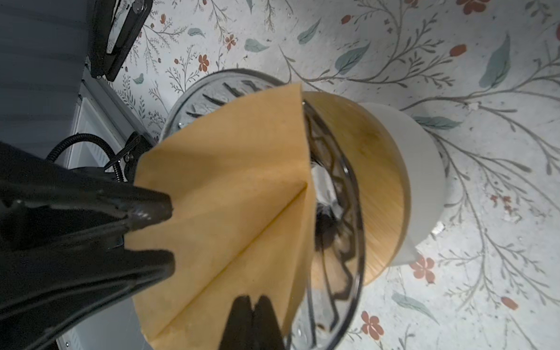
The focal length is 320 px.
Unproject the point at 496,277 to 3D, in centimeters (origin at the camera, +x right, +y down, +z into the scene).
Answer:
(13.2, 5.8, 21.8)

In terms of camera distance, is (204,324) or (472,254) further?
(472,254)

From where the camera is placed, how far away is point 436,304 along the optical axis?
241mm

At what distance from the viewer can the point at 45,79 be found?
0.49 metres

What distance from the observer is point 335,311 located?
110mm

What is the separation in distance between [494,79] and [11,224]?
0.26m

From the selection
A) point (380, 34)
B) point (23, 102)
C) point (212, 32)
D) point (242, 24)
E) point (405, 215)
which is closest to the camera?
point (405, 215)

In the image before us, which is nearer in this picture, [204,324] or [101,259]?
[101,259]

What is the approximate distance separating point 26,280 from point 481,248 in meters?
0.24

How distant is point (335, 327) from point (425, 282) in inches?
6.22

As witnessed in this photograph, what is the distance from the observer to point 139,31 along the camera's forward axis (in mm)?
412

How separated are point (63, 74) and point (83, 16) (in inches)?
4.06

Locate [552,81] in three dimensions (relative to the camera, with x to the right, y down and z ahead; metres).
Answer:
(0.151, -0.050, 0.186)

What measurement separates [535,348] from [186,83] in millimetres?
362

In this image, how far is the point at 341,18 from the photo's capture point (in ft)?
0.81

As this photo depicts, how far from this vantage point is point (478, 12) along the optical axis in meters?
0.20

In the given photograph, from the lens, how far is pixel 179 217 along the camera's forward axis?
0.420ft

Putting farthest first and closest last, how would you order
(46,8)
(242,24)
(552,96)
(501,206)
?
(46,8) > (242,24) > (501,206) > (552,96)

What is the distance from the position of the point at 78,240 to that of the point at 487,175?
8.89 inches

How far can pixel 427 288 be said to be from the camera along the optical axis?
0.24 metres

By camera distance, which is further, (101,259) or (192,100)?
(192,100)

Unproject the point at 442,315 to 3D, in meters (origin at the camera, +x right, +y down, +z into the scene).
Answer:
(0.109, 0.087, 0.240)

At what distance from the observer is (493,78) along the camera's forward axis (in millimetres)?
200
